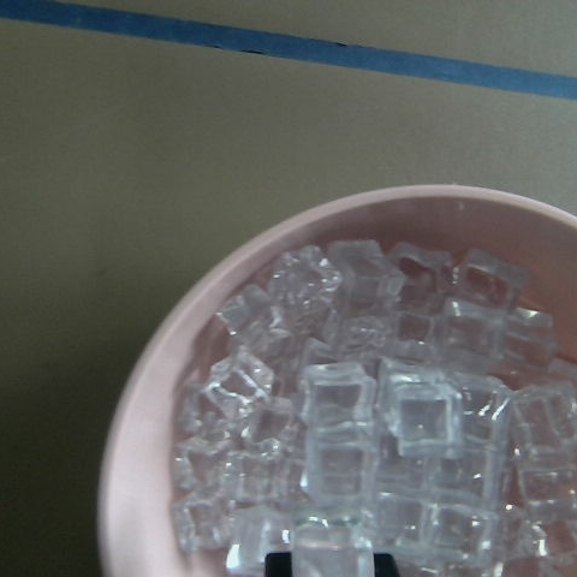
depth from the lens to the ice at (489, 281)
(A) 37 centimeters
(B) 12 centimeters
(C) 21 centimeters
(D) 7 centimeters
C
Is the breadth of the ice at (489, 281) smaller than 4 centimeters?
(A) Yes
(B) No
A
